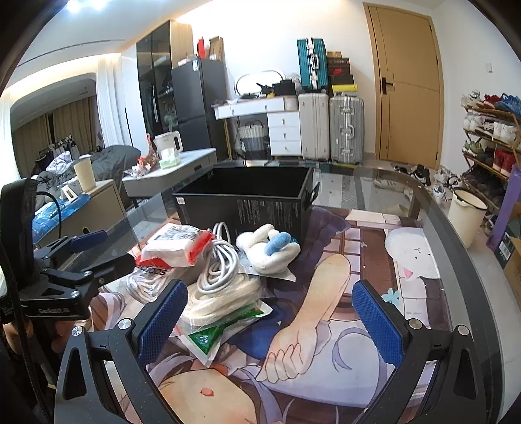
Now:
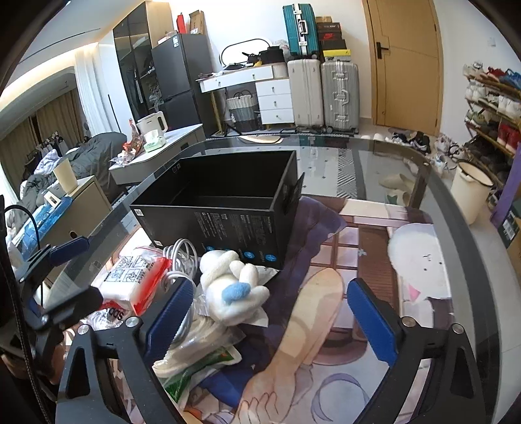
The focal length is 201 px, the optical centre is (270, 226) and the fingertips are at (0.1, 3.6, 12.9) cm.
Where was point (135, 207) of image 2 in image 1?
[178, 196]
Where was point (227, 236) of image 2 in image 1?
[260, 221]
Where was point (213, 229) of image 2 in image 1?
[250, 215]
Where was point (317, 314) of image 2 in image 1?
[331, 284]
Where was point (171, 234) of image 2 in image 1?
[207, 222]
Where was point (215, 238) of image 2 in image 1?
[249, 224]
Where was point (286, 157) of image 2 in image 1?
[305, 170]
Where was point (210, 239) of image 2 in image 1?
[245, 225]
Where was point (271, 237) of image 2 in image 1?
[297, 222]
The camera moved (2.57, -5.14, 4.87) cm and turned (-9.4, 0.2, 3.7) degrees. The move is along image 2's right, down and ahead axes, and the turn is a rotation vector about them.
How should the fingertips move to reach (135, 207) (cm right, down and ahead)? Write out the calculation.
Same point in image 1: (178, 196)
Lens distortion: significant, but it mostly cancels in the depth
Without the rotation = (178, 196) rotated by (9.4, -0.2, -3.7) degrees = (171, 167)
Disparity in y = 167 - 207 = -40 px
Pixels from centre = 167 - 226 = -59 px
Depth = (focal length * move down - pixels from centre * move ahead) / disparity = (201 * (-5.14) - (-59) * 4.87) / (-40) = (-1033.14 - (-287.33)) / (-40) = -745.81 / (-40) = 18.6 cm
Right of the camera: about -15.1 cm
Down from the camera: about -2.0 cm
From the fingertips = (right, down, depth) - fingertips = (-15.1, -2.0, 18.6) - (0.1, 3.6, 12.9) = (-15.2, -5.6, 5.7) cm
Between the fingers? no
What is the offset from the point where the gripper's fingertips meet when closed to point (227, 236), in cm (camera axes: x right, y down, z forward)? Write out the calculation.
Same point in image 1: (260, 221)
Lens distortion: small
Without the rotation = (260, 221) rotated by (9.4, -0.2, -3.7) degrees = (258, 188)
Disparity in y = 188 - 236 = -48 px
Pixels from centre = 188 - 226 = -38 px
Depth = (focal length * move down - pixels from centre * move ahead) / disparity = (201 * (-5.14) - (-38) * 4.87) / (-48) = (-1033.14 - (-185.06)) / (-48) = -848.08 / (-48) = 17.7 cm
Right of the camera = (x - centre x) * depth / focal length = (227 - 270) * 17.7 / 201 = -3.8 cm
Down from the camera = (y - centre y) * depth / focal length = (236 - 226) * 17.7 / 201 = 0.9 cm
From the fingertips = (right, down, depth) - fingertips = (-3.8, 0.9, 17.7) - (0.1, 3.6, 12.9) = (-3.9, -2.7, 4.8) cm
Between the fingers? no
